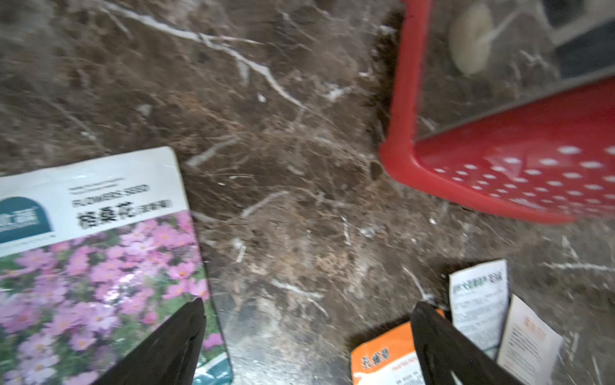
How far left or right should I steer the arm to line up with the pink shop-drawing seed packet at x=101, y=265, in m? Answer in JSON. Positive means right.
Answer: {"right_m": -0.130}
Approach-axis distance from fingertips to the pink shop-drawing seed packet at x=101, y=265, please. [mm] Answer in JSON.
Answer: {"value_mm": 41}
